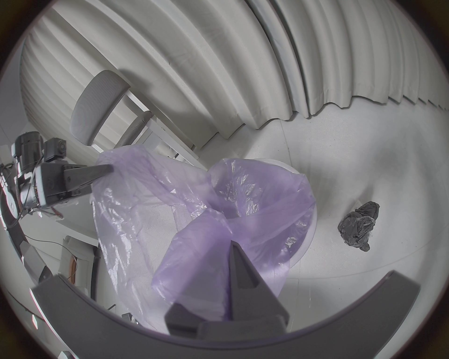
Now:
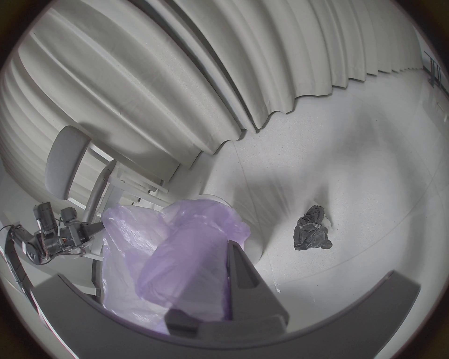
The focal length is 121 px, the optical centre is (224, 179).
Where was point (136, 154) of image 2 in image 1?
[175, 111]
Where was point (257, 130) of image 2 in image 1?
[310, 116]
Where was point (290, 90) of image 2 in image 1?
[351, 86]
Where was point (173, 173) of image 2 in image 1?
[207, 141]
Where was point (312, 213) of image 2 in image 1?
[367, 209]
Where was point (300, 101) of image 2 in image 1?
[356, 100]
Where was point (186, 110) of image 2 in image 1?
[242, 75]
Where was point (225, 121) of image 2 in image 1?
[280, 97]
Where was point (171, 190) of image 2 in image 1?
[201, 157]
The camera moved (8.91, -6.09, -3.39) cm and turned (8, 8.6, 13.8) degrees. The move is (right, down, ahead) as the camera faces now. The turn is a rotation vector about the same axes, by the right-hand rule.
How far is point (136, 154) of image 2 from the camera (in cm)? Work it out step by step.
Same point in image 1: (175, 111)
Lens distortion: too large to triangulate
Depth by eye: about 65.3 cm
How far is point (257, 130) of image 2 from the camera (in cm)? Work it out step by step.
Same point in image 1: (310, 116)
Lens distortion: too large to triangulate
Depth by eye: about 64.5 cm
